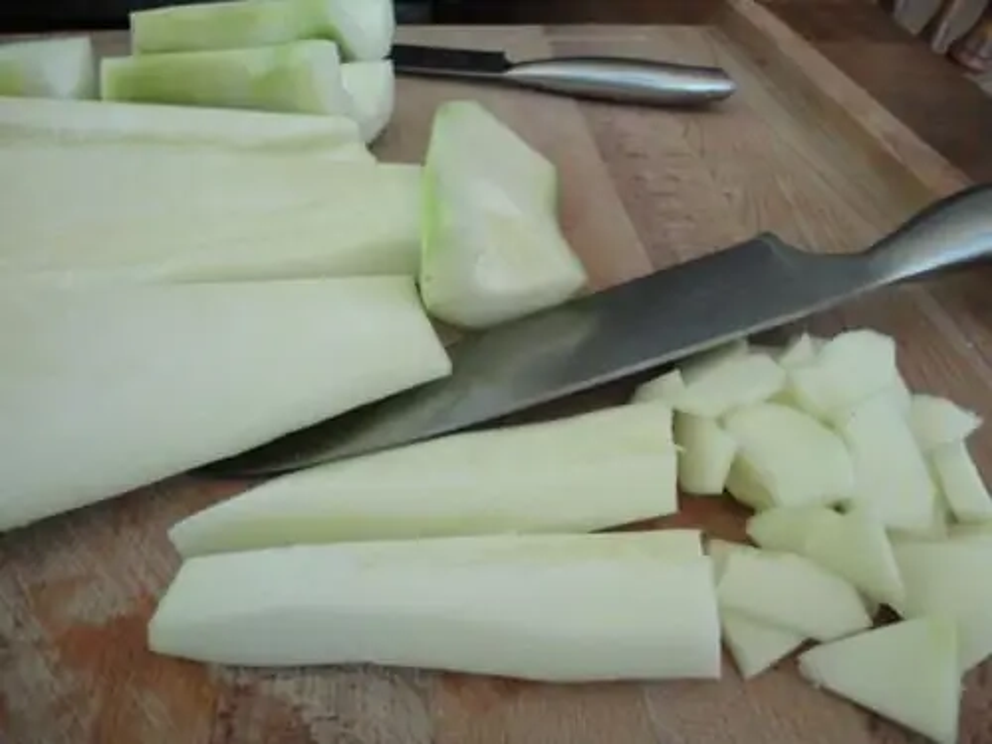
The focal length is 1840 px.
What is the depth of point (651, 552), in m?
0.537
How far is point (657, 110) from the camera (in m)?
0.777
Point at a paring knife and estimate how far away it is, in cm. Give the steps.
Position in the image: (572, 76)
Opposite edges: (393, 60), (735, 88)
Span in pixels = sqrt((735 - 393)**2 + (88 - 60)**2) = 343 px
Real span ~ 14.4 cm
Depth = focal length * real span / span in pixels = 1840 * 14.4 / 343 = 77.2 cm
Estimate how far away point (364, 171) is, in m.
0.655
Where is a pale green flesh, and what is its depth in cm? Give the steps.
Position in the image: (455, 608)
Opposite edges: (161, 608), (713, 608)
Span in pixels = 713 - 161 = 552 px
Real span ~ 15.7 cm
Depth = focal length * real span / span in pixels = 1840 * 15.7 / 552 = 52.3 cm
